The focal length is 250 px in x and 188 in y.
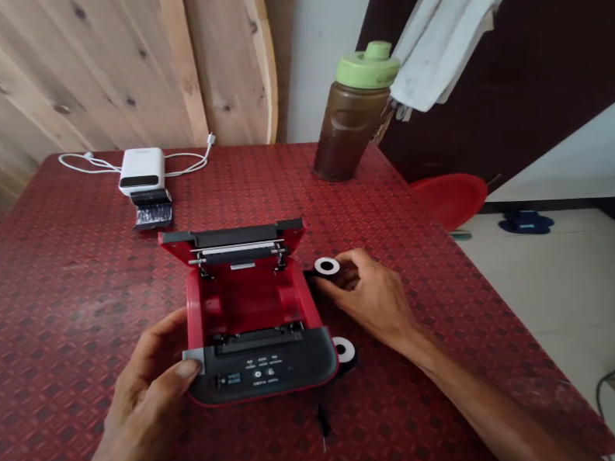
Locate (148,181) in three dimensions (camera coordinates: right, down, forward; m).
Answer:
(-0.283, -0.116, 0.424)

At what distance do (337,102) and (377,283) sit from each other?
0.347 metres

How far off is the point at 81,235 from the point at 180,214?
15.5cm

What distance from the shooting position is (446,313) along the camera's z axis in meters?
0.348

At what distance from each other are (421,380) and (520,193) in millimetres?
1550

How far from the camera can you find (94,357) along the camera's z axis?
24.1 centimetres

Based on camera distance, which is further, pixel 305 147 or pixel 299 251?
pixel 305 147

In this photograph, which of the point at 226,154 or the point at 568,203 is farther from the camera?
the point at 568,203

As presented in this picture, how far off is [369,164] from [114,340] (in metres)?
0.608

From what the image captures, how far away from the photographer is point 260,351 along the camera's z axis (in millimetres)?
192

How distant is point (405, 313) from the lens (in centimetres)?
26.2

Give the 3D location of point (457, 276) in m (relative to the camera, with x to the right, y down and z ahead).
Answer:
(0.221, 0.093, 0.393)

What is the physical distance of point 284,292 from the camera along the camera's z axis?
256 millimetres

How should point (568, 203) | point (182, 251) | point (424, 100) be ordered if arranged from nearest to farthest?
point (182, 251)
point (424, 100)
point (568, 203)

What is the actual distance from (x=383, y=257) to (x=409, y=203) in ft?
0.574

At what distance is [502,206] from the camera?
1.716 metres

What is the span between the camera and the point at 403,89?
70.7 centimetres

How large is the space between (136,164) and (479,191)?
1.285 meters

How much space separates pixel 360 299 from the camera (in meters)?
0.270

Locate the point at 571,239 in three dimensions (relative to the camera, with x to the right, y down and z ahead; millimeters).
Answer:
(1577, 85, 1699)

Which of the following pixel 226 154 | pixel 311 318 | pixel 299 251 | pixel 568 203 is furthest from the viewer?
pixel 568 203

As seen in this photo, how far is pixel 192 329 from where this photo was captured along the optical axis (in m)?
0.204
